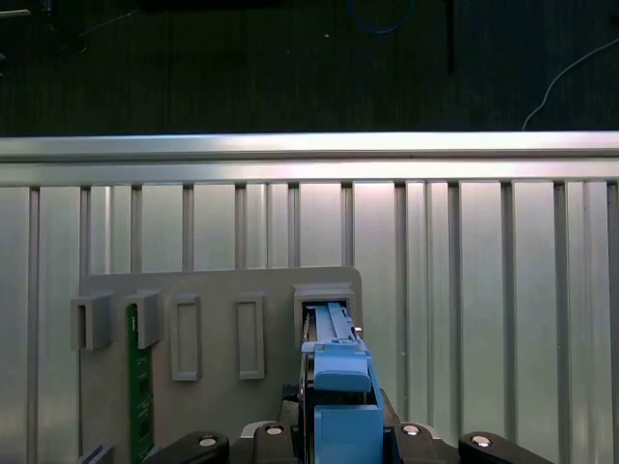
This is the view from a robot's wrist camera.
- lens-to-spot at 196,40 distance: 109.5 cm
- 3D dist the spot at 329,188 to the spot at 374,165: 3.8 cm
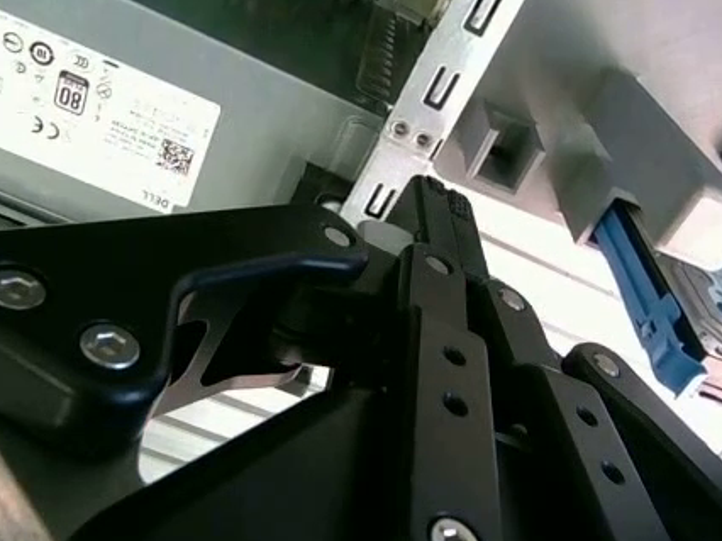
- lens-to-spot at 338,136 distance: 20.1 cm
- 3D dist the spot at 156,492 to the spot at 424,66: 13.6 cm
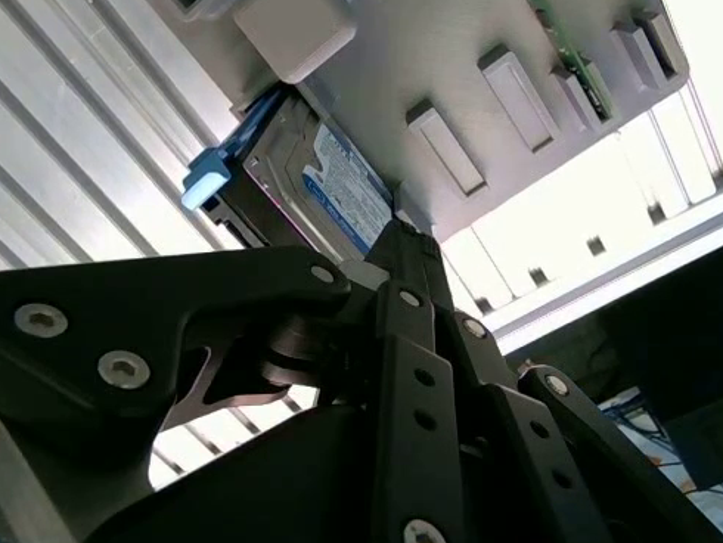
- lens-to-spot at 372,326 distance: 11.1 cm
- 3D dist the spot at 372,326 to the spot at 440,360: 1.6 cm
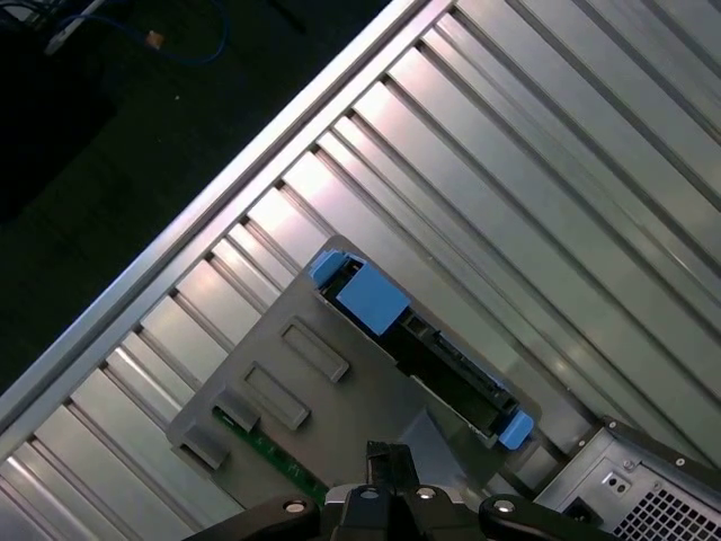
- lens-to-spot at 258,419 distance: 33.8 cm
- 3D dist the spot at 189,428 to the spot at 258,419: 5.0 cm
